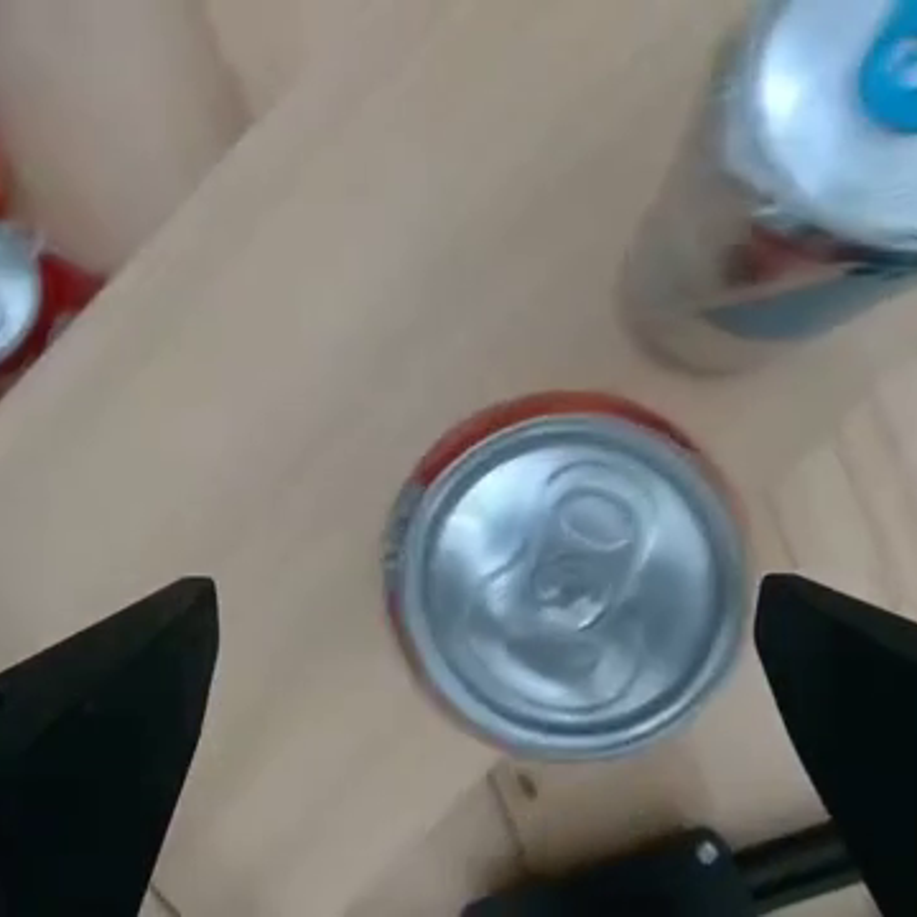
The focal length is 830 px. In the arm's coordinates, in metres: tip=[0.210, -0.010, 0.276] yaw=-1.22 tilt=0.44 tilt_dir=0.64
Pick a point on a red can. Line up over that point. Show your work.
Red can: pixel (566, 584)
Where the gripper would land: (504, 588)
Gap right in the image ≈ 0.010 m
Gap up in the image ≈ 0.002 m
Image right, in the arm's axes = (cos(yaw), sin(yaw)) = (cos(-1.22), sin(-1.22)) = (0.344, -0.939)
Image up, in the arm's axes = (-sin(yaw), cos(yaw)) = (0.939, 0.344)
Move = gap right · image right + gap up · image up = 0.010 · (0.344, -0.939) + 0.002 · (0.939, 0.344) = (0.005, -0.009) m
New position = tip + move = (0.210, -0.010) + (0.005, -0.009) = (0.215, -0.019) m
Distance to move = √(0.005² + (-0.009)²) = 0.010 m
Lined up before moving (within 0.02 m)? 0.010 < 0.02, so yes
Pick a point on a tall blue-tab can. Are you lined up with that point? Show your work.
Tall blue-tab can: pixel (897, 128)
Where the gripper would land: (504, 588)
Gap right in the image ≈ 0.056 m
Gap up in the image ≈ 0.066 m
Image right, in the arm's axes = (cos(yaw), sin(yaw)) = (cos(-1.22), sin(-1.22)) = (0.344, -0.939)
Image up, in the arm's axes = (-sin(yaw), cos(yaw)) = (0.939, 0.344)
Move = gap right · image right + gap up · image up = 0.056 · (0.344, -0.939) + 0.066 · (0.939, 0.344) = (0.081, -0.030) m
New position = tip + move = (0.210, -0.010) + (0.081, -0.030) = (0.291, -0.040) m
Distance to move = √(0.081² + (-0.030)²) = 0.086 m
Lined up (within 0.02 m)? 0.086 ≥ 0.02, so no
